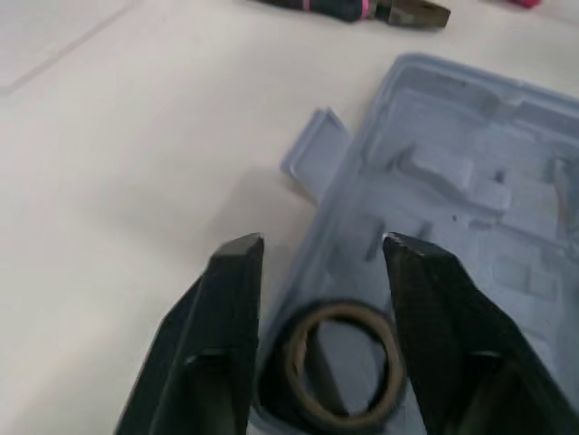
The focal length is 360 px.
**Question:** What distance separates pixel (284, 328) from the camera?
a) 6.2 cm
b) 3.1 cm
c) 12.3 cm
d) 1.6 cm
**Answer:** c) 12.3 cm

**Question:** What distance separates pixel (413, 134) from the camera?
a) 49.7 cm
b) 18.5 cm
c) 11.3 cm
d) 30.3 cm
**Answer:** b) 18.5 cm

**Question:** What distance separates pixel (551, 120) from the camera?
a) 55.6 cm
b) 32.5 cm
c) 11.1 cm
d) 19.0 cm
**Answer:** d) 19.0 cm

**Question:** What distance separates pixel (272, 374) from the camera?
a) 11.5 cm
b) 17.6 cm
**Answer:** a) 11.5 cm

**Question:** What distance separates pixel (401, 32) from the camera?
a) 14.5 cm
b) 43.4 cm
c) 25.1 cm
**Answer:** c) 25.1 cm

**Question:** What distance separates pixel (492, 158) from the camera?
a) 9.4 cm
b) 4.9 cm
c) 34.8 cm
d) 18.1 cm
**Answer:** d) 18.1 cm

